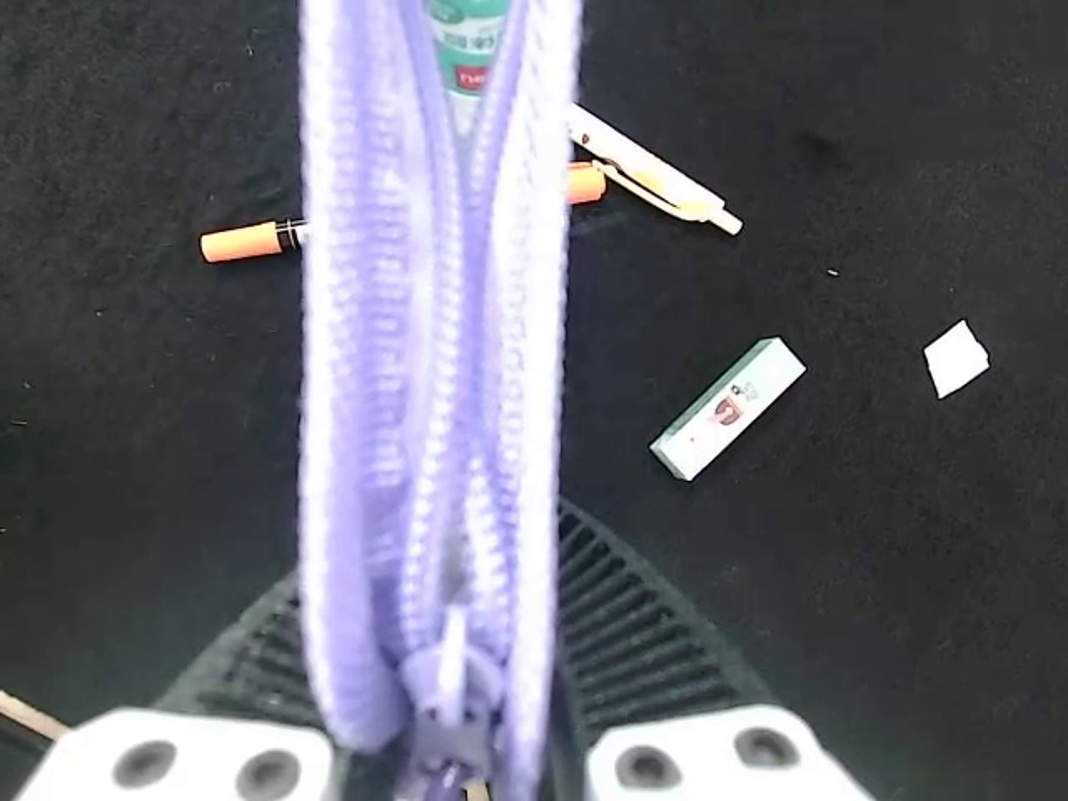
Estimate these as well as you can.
Prompt: Tell me how far into the scene the white-and-green eraser at pixel (726, 406) sits, measured from the camera. Measure in meters. Reply in plain English.
Response: The white-and-green eraser at pixel (726, 406) sits 0.276 m from the camera.

Prompt: Looking at the picture, what's the actual width of the small white scrap at pixel (958, 357) in meters? Reply in plain English.
Response: The true width of the small white scrap at pixel (958, 357) is 0.024 m.

Prompt: Range to the small white scrap at pixel (958, 357) in meters? Reply in plain English.
Response: The distance between the lens and the small white scrap at pixel (958, 357) is 0.295 m.

